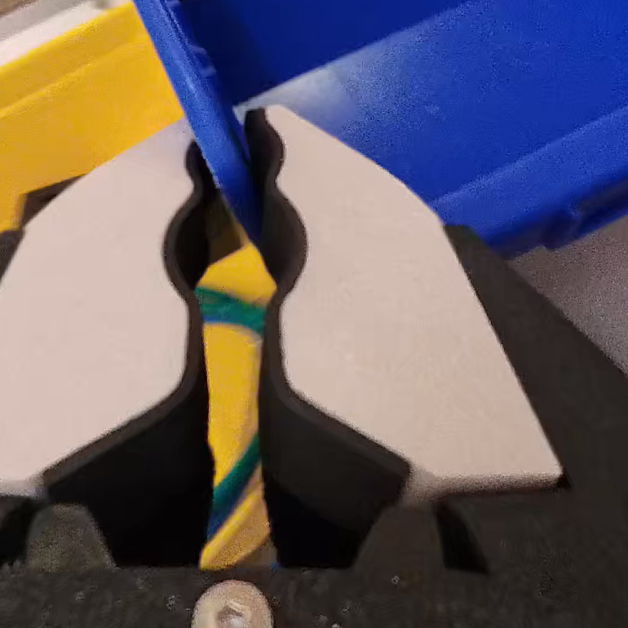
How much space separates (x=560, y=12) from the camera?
21.5 centimetres

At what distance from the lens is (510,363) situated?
0.263 ft

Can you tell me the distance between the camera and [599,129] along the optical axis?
0.460ft

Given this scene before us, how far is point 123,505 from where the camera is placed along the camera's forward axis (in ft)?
0.243

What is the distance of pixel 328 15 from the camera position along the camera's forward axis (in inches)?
8.75

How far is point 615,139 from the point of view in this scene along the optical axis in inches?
5.48

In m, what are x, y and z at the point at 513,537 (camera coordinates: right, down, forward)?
(0.017, 0.018, 0.067)

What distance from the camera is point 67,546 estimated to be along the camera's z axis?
0.199ft

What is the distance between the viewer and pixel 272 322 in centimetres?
8.1

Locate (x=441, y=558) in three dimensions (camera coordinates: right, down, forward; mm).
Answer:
(11, 20, 66)

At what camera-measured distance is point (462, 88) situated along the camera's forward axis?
212 millimetres

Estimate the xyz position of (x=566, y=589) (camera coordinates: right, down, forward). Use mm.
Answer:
(20, 21, 64)
